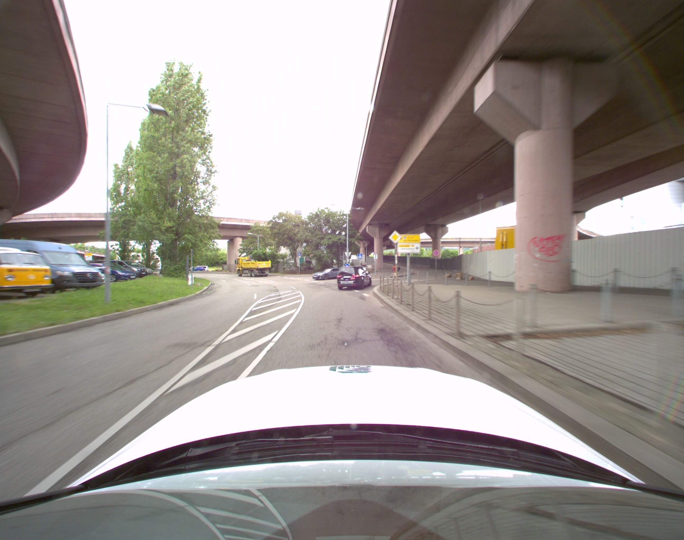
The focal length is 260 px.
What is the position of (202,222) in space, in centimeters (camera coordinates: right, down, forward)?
(-1821, -569, 3238)

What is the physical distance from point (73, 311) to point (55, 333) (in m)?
2.05

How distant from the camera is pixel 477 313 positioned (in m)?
7.18

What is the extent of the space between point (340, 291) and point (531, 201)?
450 inches

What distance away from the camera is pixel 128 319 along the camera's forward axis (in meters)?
8.82

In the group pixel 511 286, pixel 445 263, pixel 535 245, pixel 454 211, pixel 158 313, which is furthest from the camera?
pixel 445 263

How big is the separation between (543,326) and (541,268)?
6.87 meters

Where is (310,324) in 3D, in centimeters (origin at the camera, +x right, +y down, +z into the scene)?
(-103, 157, 721)

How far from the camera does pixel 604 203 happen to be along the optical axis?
119ft

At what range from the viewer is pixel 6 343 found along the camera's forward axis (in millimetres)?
5883

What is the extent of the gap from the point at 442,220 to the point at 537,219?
45218 millimetres

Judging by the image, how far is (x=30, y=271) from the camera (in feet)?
34.0

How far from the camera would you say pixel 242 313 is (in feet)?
31.0

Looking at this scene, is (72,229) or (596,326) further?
(72,229)

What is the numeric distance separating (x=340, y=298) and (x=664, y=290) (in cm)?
1343

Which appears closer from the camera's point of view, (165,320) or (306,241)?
(165,320)

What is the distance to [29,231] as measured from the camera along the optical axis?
5425 centimetres

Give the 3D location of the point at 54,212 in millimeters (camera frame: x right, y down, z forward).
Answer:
(-57594, -11005, 50489)

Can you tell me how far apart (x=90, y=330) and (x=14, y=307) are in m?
3.78

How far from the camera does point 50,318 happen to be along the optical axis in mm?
7544

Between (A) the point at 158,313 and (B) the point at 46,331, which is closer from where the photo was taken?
(B) the point at 46,331

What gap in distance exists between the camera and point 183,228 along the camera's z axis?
106 ft

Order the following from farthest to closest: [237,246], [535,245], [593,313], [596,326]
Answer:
[237,246] → [535,245] → [593,313] → [596,326]
